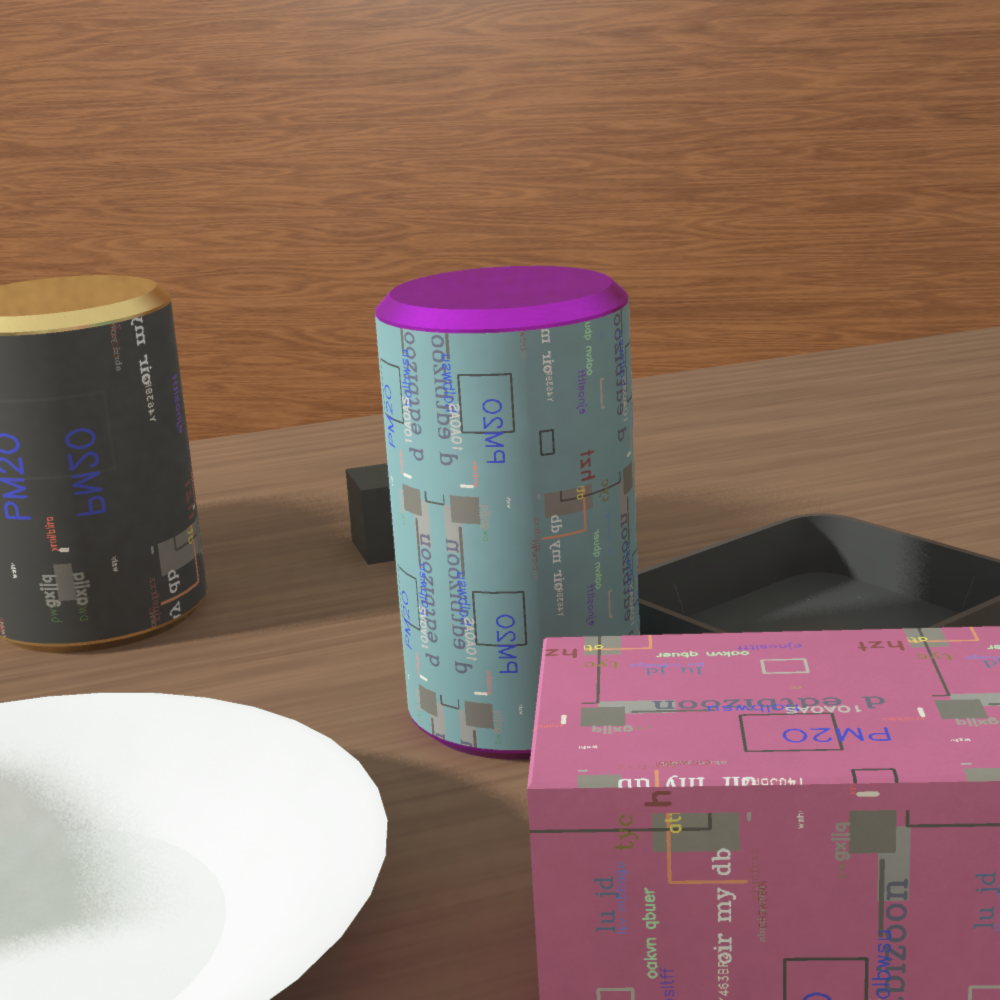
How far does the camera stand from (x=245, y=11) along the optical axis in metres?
3.024

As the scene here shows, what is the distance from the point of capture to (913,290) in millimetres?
2888

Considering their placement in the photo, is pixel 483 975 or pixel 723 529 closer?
pixel 483 975

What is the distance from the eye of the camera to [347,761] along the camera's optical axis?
14.90 inches

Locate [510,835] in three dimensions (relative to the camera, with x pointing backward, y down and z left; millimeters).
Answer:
(-387, 82, -3)

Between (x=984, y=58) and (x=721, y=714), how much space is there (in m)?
2.682

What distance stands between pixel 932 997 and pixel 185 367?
122.84 inches

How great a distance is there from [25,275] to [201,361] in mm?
419

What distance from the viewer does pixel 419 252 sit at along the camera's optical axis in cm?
309.4

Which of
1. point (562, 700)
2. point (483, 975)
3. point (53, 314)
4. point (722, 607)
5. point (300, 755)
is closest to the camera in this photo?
point (562, 700)

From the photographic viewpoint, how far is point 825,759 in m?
0.282

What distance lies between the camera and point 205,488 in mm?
670

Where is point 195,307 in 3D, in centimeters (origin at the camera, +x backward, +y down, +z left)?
(-324.9, -39.4, 62.3)

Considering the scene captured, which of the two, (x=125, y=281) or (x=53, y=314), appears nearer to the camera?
(x=53, y=314)

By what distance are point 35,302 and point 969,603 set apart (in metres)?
0.304

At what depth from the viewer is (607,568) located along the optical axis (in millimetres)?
413

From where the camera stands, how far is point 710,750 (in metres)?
0.287
